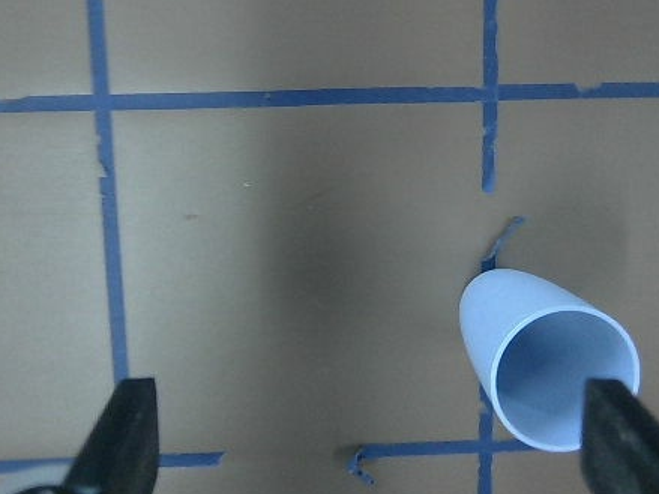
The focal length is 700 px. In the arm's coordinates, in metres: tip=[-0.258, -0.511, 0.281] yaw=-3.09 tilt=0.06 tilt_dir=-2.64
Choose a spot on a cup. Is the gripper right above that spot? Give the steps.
Cup: pixel (538, 341)
Going straight down, the gripper lands at: (309, 197)
Gap right in the picture ≈ 0.141 m
Gap up in the picture ≈ -0.092 m
Picture right, in the arm's axes = (cos(yaw), sin(yaw)) = (cos(-3.09), sin(-3.09)) = (-0.999, -0.052)
Picture up, in the arm's axes = (-sin(yaw), cos(yaw)) = (0.052, -0.999)
Move = gap right × picture right + gap up × picture up = 0.141 × (-0.999, -0.052) + (-0.092) × (0.052, -0.999) = (-0.146, 0.085) m
New position = tip + move = (-0.258, -0.511) + (-0.146, 0.085) = (-0.404, -0.426) m
Distance to move = √((-0.146)² + 0.085²) = 0.169 m
Lined up (within 0.02 m)? 0.169 ≥ 0.02, so no
